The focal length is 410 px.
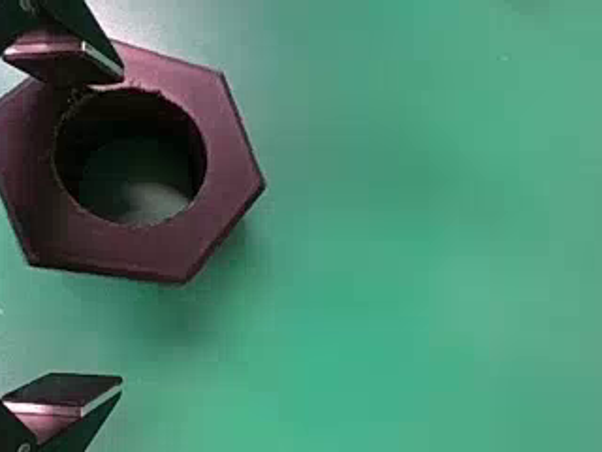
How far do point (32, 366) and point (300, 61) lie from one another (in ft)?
0.667

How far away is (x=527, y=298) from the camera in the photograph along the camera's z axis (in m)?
0.276

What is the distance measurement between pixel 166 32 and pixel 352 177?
0.127 m

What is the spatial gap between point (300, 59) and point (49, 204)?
160mm

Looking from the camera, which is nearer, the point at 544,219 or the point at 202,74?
the point at 202,74

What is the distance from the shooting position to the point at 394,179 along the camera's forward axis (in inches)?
9.87

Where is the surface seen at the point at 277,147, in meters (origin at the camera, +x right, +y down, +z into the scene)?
(-0.013, -0.043, 0.227)

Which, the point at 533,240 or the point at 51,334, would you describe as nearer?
the point at 51,334

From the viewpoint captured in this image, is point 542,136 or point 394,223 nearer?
point 394,223

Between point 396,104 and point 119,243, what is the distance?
0.190 meters

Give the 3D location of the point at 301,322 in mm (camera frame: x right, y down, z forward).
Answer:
(1, 52, 219)

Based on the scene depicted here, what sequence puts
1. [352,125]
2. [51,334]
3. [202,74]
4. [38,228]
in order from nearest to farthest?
[38,228] → [202,74] → [51,334] → [352,125]

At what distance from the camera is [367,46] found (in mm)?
257

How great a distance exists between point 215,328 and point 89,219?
8.7 centimetres

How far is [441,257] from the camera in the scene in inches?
10.07

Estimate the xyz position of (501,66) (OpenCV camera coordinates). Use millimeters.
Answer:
(149, -118, 295)

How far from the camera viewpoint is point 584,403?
281 mm

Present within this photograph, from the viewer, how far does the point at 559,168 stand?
0.303 metres

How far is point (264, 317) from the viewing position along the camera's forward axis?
0.696 feet

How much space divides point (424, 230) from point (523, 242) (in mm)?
86

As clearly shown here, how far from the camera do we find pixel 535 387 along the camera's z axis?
0.268m

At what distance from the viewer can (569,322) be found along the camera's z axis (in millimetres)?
286

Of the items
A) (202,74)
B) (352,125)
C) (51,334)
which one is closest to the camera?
(202,74)
